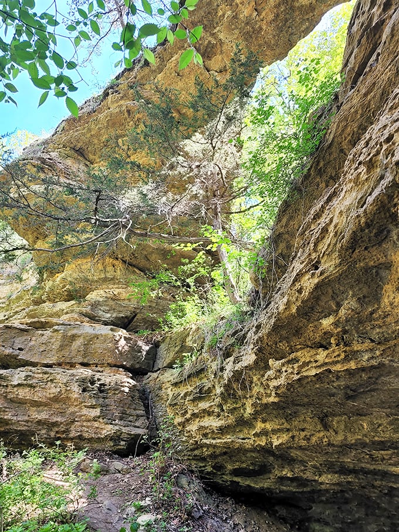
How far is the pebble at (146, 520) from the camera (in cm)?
356.8
